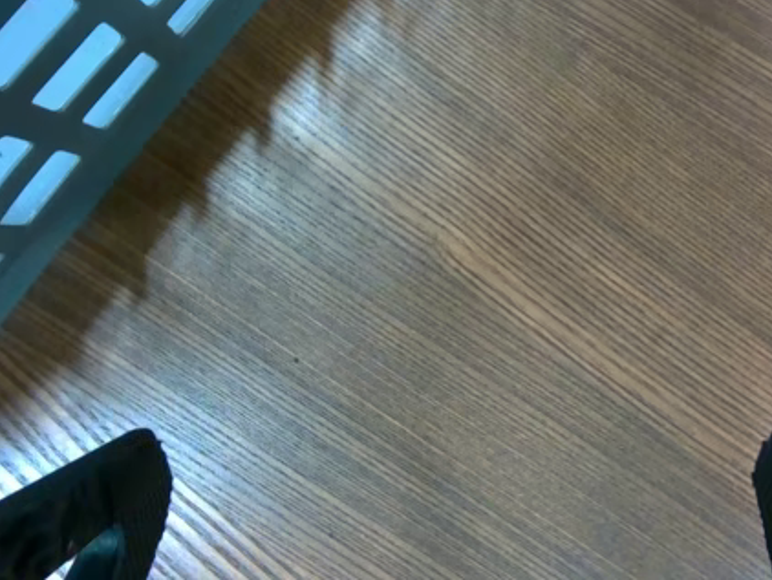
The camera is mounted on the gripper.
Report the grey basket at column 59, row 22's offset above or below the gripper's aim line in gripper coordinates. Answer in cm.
6.0 cm up.
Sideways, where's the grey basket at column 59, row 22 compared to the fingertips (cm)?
9.4 cm left.
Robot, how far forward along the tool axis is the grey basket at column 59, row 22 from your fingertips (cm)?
Approximately 7.5 cm.
